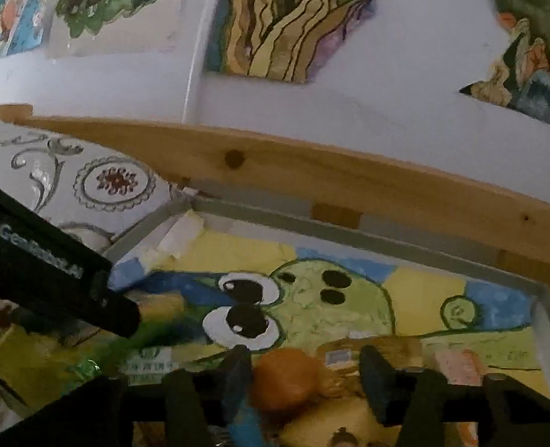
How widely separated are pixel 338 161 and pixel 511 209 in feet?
0.55

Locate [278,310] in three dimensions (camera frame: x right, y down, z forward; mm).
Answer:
(2, 64, 274)

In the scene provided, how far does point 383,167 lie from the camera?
33.0 centimetres

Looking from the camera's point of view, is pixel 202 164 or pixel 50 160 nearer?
pixel 50 160

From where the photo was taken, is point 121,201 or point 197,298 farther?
point 121,201

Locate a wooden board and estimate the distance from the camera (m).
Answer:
(351, 178), 0.341 m

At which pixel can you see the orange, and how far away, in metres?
(286, 381), 0.129 metres

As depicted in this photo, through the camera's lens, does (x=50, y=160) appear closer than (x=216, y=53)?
Yes

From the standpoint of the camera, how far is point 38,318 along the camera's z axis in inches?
7.60

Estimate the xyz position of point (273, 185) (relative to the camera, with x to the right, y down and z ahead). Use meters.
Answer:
(-0.001, -0.036, 0.363)

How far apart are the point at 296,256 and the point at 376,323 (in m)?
0.10

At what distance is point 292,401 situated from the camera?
0.13 m

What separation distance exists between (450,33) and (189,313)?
0.38 meters

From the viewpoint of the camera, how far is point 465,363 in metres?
0.19

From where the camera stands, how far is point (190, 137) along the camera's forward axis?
1.239 ft

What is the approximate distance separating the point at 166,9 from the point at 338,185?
329mm

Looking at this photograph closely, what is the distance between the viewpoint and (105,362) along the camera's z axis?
0.599ft

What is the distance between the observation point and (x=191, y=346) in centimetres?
23.3

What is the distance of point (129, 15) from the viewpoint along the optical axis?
17.26 inches

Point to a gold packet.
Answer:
[381, 345]
